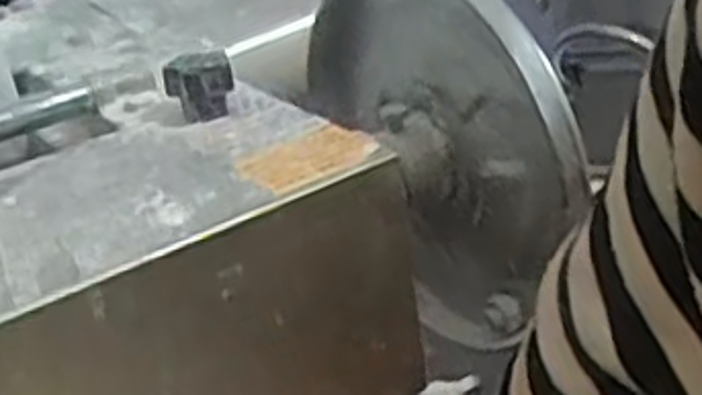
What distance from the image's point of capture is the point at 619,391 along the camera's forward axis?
0.294 metres

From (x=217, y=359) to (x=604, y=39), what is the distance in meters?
0.583

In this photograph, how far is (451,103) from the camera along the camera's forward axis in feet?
1.337

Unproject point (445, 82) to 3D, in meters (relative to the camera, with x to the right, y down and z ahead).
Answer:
(0.033, -0.040, 0.407)

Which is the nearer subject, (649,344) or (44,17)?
(649,344)

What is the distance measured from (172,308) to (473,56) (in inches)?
5.14

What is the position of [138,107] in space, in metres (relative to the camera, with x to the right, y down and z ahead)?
(-0.076, -0.032, 0.426)

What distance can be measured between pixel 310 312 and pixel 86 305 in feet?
0.242

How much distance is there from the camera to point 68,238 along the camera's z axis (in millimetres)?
344

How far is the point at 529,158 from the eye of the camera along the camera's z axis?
0.388 meters

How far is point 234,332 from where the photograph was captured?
355 mm

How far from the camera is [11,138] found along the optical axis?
42.5 cm

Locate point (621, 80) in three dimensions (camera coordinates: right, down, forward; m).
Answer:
(0.203, -0.087, 0.866)

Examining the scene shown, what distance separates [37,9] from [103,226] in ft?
0.789

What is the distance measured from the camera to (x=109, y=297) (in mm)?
326

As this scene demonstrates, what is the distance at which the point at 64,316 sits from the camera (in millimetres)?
320

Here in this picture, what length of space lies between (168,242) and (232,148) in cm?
6.1

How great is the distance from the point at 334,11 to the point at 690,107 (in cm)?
22.2

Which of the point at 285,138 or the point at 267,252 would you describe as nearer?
the point at 267,252

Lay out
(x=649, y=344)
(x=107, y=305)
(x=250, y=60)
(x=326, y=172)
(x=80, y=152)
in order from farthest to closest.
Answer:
(x=250, y=60) → (x=80, y=152) → (x=326, y=172) → (x=107, y=305) → (x=649, y=344)

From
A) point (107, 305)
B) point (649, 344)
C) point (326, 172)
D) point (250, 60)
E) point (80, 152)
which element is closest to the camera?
point (649, 344)

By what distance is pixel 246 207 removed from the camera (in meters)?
0.349
